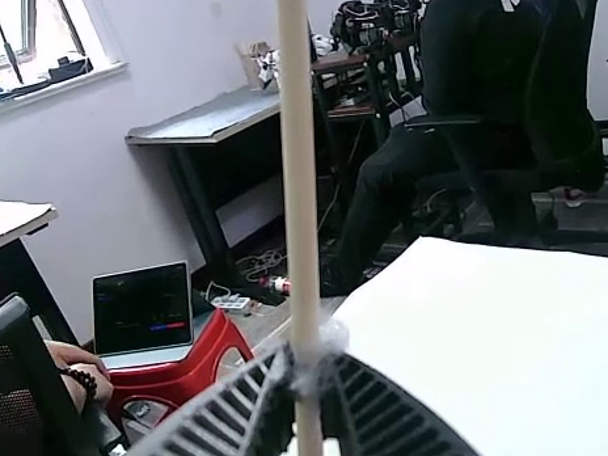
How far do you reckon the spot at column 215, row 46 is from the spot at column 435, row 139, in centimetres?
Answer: 135.1 centimetres
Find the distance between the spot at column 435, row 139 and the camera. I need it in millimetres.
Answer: 1949 millimetres
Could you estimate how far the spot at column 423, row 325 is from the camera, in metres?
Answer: 0.650 metres
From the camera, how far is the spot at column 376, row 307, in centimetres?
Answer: 71.6 centimetres
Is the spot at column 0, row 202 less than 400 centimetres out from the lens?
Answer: Yes
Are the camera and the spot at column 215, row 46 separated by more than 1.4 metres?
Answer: Yes
